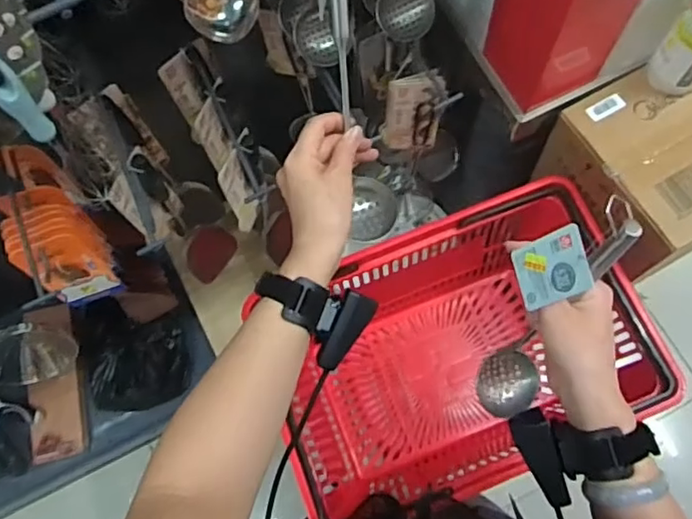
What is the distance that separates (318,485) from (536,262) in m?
0.428

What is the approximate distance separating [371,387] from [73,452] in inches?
28.25

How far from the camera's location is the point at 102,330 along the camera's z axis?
1.339m

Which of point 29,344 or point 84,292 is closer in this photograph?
point 84,292

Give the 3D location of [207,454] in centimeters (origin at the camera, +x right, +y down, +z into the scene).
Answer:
(-9.7, 13.7, 43.2)

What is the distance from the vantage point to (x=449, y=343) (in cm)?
100.7

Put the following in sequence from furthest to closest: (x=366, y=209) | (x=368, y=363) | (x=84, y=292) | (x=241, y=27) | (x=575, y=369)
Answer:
(x=368, y=363)
(x=84, y=292)
(x=241, y=27)
(x=366, y=209)
(x=575, y=369)

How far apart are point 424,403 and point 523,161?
421mm

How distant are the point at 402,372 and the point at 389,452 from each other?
0.129 m

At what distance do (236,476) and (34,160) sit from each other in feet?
1.847

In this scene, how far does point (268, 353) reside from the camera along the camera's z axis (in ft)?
1.522

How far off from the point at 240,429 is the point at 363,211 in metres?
0.237

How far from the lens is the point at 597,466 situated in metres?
0.434

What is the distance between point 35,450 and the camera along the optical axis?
1292 millimetres

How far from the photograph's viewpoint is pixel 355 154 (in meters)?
0.544

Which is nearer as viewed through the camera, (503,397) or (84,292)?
(503,397)

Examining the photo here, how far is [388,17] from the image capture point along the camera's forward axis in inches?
27.93

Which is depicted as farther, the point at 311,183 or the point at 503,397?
the point at 503,397

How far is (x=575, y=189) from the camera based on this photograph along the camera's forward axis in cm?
77.0

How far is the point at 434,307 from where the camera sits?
1.005 m

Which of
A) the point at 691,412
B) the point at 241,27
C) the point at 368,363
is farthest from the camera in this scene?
the point at 691,412

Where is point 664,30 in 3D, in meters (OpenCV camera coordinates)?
(0.370, -0.266, 0.680)

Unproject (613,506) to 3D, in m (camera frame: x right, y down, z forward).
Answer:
(0.192, 0.177, 0.432)
